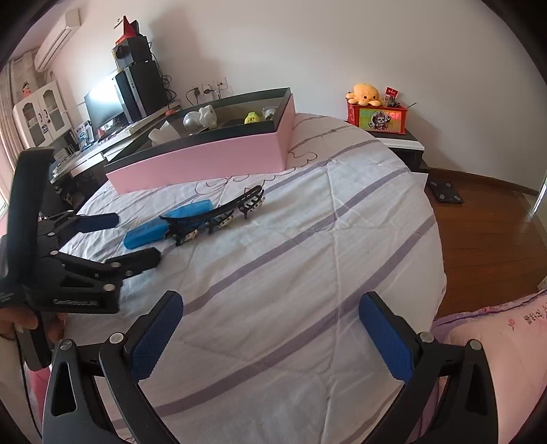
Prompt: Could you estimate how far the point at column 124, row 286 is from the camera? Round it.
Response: About 15 centimetres.

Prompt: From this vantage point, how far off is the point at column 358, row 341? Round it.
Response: About 9 centimetres.

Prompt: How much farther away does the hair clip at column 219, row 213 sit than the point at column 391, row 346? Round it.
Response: About 10 centimetres.

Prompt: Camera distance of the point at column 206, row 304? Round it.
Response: About 13 centimetres.

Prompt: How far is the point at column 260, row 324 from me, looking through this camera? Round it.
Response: About 11 centimetres.

